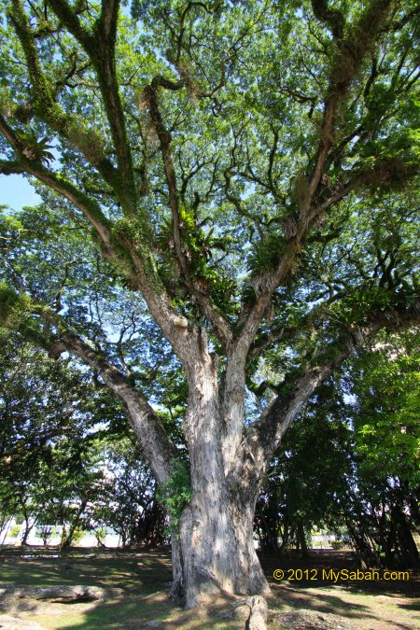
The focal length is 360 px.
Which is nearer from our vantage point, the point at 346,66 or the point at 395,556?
the point at 346,66

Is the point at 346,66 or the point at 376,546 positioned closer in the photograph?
the point at 346,66

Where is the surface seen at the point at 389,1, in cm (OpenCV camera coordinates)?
(245, -427, 484)

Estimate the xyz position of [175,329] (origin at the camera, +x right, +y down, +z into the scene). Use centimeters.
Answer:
(-65, 26, 660)

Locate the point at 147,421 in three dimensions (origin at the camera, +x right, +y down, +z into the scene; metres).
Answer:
(-1.15, 1.97, 6.58)

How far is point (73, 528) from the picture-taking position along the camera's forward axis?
18.1 m

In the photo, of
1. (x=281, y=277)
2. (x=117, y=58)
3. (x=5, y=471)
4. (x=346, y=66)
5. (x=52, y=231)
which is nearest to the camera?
(x=346, y=66)

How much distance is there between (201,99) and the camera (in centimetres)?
843

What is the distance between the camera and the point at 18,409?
13.3 m

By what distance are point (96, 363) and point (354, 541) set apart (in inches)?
405

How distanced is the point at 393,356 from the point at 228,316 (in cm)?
437

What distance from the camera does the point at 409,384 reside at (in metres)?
6.98

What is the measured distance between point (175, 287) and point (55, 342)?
10.5 ft

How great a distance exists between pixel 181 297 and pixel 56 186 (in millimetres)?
3355

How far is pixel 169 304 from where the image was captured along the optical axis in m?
6.75

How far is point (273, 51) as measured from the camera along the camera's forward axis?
28.8ft

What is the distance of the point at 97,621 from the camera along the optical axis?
14.5 feet

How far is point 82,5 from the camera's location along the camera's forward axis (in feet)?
23.9

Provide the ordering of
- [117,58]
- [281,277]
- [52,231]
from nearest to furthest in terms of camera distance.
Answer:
1. [281,277]
2. [117,58]
3. [52,231]

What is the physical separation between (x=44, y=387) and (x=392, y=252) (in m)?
12.9

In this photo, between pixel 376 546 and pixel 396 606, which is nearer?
pixel 396 606

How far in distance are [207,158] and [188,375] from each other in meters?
7.15

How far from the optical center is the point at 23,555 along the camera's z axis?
13.0 metres
